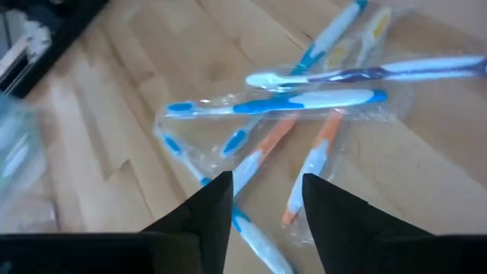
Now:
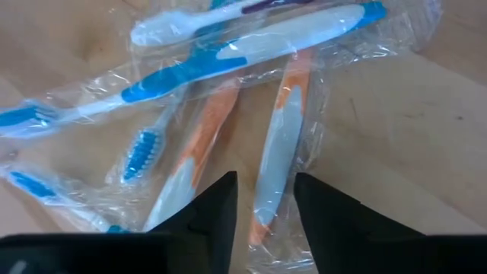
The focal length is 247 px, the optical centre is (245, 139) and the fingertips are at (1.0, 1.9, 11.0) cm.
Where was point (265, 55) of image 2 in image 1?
[314, 105]
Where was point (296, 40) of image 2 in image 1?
[332, 101]
